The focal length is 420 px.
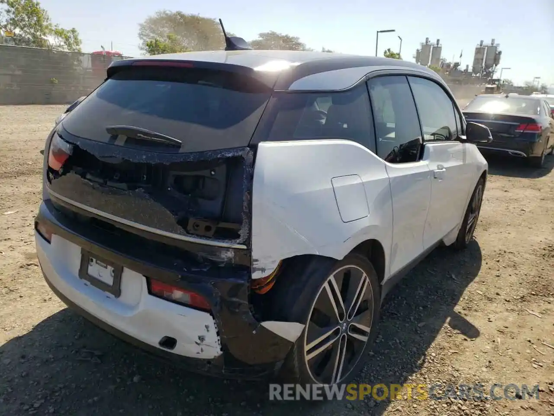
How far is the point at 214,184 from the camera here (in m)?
1.77

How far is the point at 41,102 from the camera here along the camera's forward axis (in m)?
17.8

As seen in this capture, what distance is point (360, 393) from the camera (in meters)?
2.39

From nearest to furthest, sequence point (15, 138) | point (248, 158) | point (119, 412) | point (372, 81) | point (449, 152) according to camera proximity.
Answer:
point (248, 158) → point (119, 412) → point (372, 81) → point (449, 152) → point (15, 138)

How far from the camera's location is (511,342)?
2.97m

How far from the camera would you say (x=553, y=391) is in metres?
2.52

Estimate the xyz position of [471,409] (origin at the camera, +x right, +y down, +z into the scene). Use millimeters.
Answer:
(1075, 1113, 2334)

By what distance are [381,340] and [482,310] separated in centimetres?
106

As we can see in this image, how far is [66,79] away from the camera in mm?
19000

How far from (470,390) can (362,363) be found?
0.63 metres

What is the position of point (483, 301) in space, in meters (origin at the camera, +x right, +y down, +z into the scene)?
(1.72, 0.78, 3.51)

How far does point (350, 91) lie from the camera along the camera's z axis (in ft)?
7.68

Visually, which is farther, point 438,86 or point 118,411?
point 438,86

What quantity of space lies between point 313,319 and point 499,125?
8.05 metres

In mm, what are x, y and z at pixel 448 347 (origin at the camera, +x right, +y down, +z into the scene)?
(1156, 943, 2854)

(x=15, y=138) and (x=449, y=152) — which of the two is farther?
(x=15, y=138)

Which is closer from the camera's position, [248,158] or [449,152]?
[248,158]

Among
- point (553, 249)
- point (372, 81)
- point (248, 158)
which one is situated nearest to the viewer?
point (248, 158)

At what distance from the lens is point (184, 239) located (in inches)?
70.4

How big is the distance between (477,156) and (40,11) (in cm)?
3528

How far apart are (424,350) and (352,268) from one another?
3.36 feet

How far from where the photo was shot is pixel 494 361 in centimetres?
275

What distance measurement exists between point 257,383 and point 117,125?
157 cm
